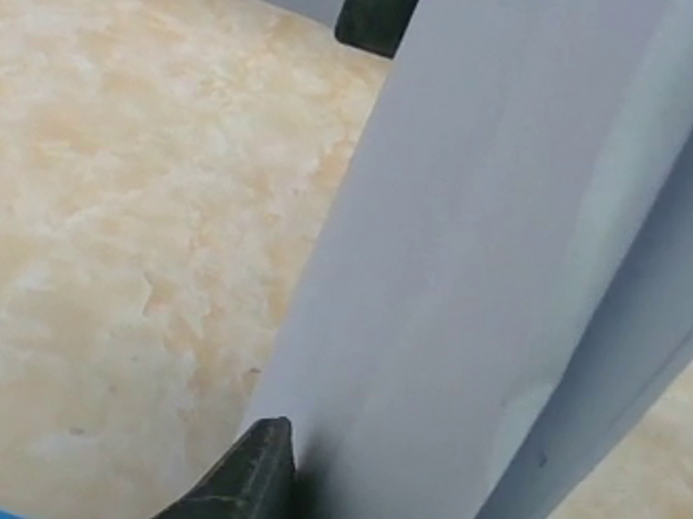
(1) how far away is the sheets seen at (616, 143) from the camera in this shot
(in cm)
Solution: 7.4
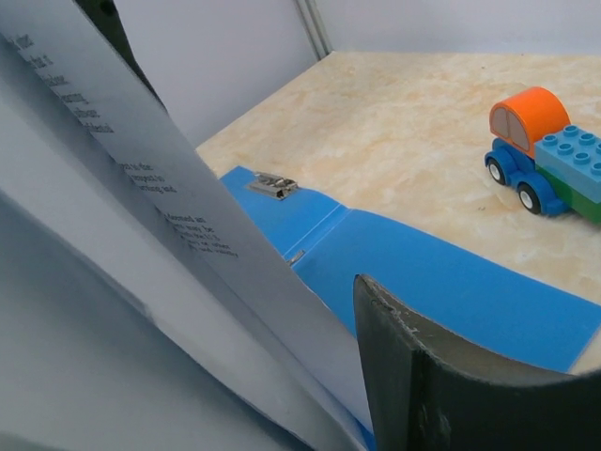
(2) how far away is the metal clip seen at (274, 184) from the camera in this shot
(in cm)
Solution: 53.8
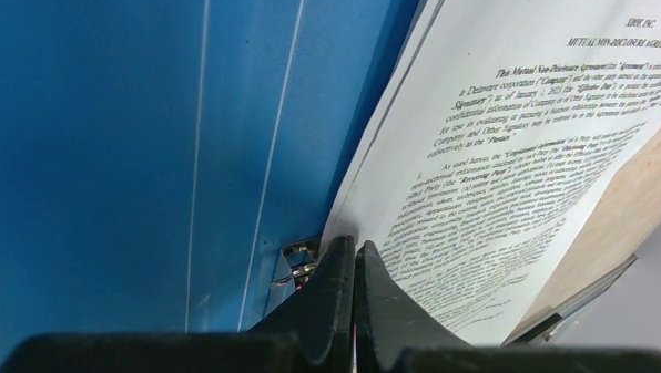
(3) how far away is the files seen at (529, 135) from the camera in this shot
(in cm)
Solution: 16.7
